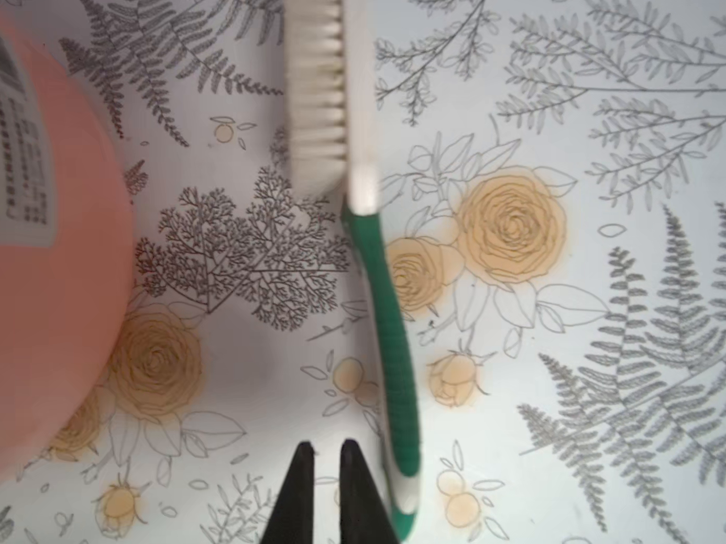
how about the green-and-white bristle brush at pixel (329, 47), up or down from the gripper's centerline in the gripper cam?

up

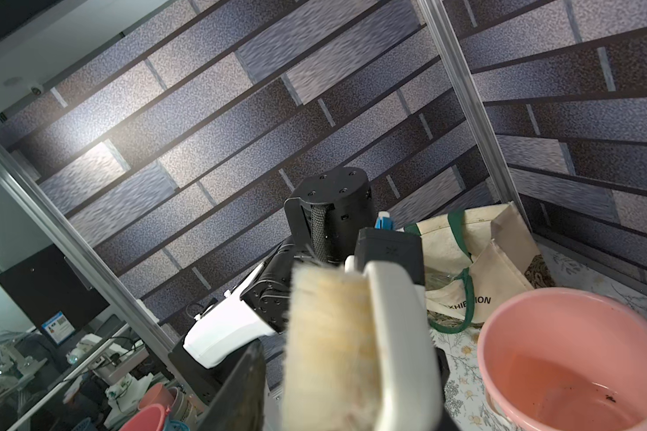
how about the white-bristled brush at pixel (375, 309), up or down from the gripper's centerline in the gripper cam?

up

